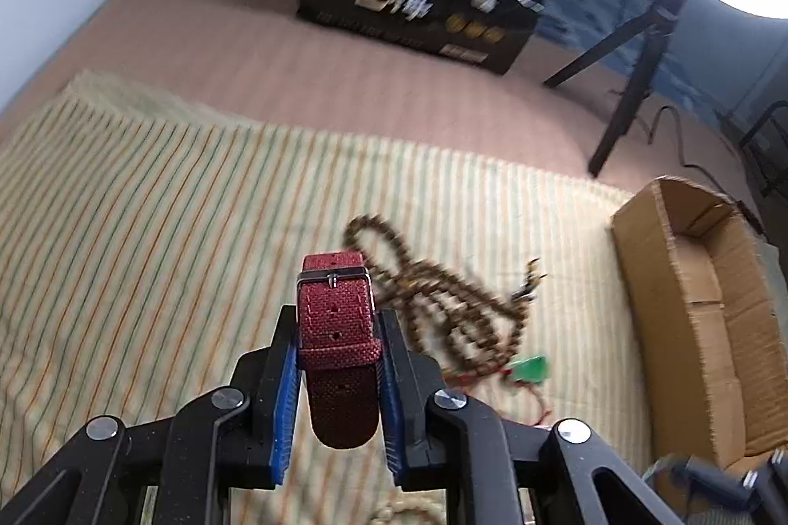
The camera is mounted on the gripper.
[request] Which has the lower depth value, the dark red woven watch strap or the striped cloth at [131, 242]?
[reply] the dark red woven watch strap
[request] To grasp the dark red woven watch strap, what opening width is needed?
[reply] 2.0 centimetres
[request] Camera-to-tripod range?
[reply] 25.3 centimetres
